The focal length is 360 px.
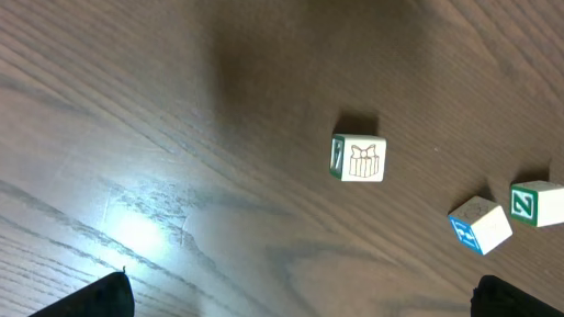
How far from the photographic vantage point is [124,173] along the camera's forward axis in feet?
0.796

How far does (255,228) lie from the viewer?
0.262 metres

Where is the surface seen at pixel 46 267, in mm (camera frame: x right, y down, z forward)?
(-156, 72, 242)

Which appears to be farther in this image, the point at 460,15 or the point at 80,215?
the point at 460,15

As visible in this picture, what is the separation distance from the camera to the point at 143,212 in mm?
248

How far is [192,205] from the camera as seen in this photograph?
25.3cm

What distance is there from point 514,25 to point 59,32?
1.077 feet

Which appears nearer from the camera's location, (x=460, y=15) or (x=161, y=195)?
(x=161, y=195)

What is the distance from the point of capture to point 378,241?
28.1 cm

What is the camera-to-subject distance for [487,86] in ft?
0.921

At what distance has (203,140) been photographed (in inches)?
9.77

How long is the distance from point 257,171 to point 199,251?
7.1cm

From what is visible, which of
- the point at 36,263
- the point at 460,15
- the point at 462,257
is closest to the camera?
the point at 36,263

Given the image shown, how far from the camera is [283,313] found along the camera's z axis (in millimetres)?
275

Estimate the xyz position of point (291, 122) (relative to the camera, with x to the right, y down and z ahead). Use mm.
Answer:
(7, -26, 257)

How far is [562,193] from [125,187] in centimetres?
33.1

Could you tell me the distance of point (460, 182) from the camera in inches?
11.32

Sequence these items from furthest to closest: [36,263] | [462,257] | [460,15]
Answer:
[462,257] > [460,15] > [36,263]

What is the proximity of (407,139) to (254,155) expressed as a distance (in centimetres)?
12.0

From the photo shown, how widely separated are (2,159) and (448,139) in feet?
1.023

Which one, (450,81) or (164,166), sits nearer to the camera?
(164,166)

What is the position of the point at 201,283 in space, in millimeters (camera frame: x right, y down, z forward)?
(-59, 91, 261)

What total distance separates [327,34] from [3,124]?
0.215 metres
